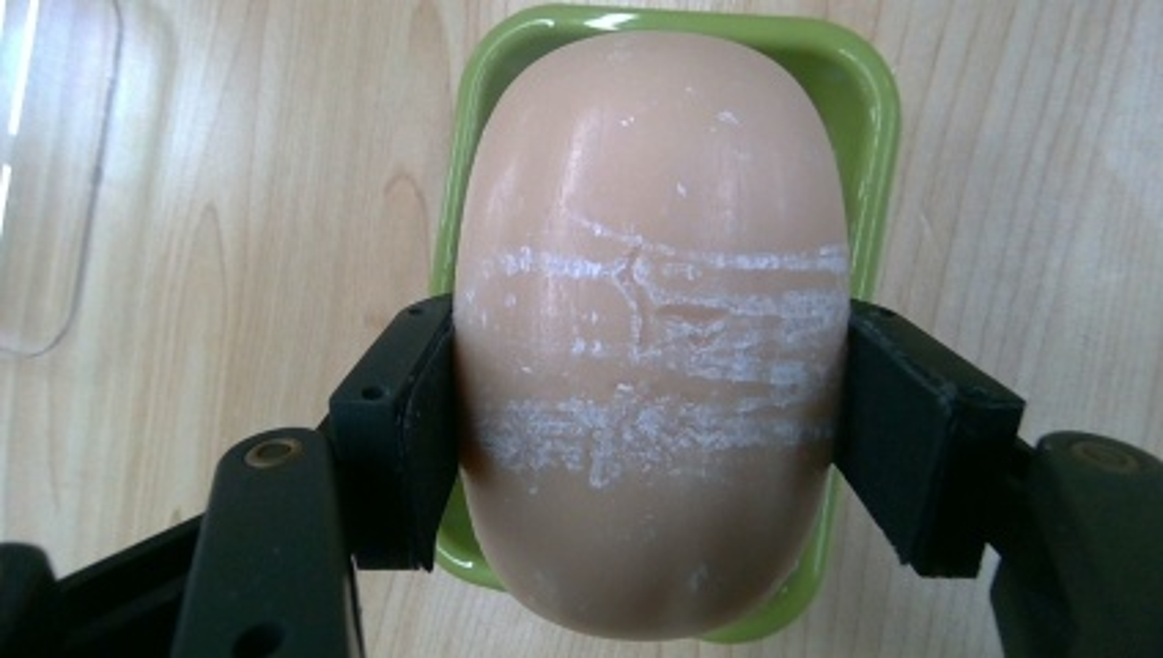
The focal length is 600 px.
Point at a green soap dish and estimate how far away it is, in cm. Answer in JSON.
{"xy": [826, 56], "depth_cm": 11.7}
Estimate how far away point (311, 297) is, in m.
0.18
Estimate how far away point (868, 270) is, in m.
0.12
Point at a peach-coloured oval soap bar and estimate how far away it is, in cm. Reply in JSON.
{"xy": [651, 264], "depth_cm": 6.9}
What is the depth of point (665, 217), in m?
0.07
